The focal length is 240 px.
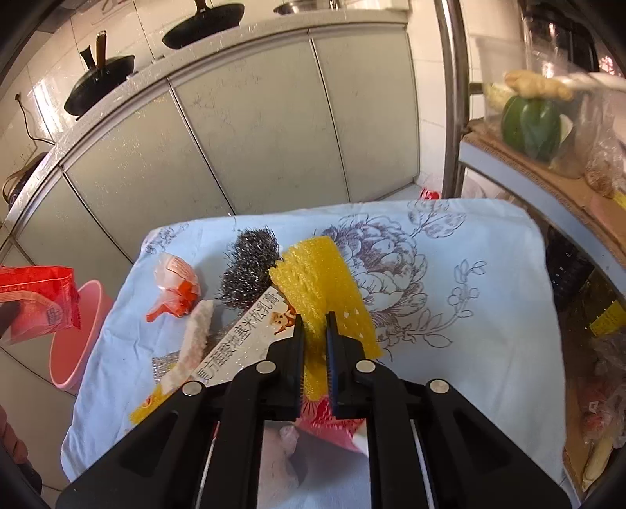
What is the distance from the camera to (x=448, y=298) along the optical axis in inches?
6.67

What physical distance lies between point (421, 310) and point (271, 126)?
2.058ft

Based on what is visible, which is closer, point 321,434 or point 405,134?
point 321,434

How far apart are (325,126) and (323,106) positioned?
6.5 centimetres

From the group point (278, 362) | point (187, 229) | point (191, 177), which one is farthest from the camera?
point (191, 177)

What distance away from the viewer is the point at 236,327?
154 millimetres

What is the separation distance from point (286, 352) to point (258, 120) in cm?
65.1

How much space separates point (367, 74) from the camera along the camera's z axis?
0.591 metres

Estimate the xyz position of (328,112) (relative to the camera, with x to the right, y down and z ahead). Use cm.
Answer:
(4.6, -44.3, 63.7)

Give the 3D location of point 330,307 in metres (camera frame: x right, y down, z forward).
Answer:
(0.008, 0.024, 0.118)

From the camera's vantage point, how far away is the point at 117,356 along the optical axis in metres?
0.202

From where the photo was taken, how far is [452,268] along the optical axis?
182 millimetres

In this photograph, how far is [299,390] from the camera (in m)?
0.072

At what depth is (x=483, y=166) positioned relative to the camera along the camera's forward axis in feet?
0.868

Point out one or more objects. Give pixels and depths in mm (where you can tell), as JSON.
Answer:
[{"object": "orange-and-white wrapper", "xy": [176, 282], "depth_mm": 207}, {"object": "white foam strip", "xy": [195, 336], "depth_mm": 164}, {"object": "blue flowered cloth", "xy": [488, 294], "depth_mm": 156}, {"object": "bag", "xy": [39, 297]}, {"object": "silver carton", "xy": [243, 336], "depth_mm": 151}, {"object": "yellow foam net", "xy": [317, 274]}]

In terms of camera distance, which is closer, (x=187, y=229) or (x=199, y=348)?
(x=199, y=348)

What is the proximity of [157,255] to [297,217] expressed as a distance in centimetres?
21.6

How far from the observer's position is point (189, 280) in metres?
0.215
